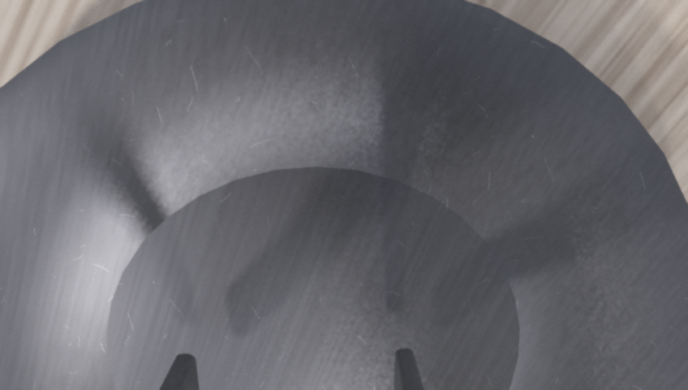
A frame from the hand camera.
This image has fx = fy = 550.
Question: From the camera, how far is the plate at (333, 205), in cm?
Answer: Approximately 12.9 cm.

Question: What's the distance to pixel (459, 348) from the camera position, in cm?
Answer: Approximately 14.5 cm.

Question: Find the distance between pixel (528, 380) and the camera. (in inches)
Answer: Approximately 5.8 in.

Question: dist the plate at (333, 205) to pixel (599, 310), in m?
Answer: Approximately 0.070 m.

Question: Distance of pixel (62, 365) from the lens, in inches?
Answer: Approximately 5.4 in.

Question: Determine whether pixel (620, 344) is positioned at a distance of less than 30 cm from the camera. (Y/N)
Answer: Y.

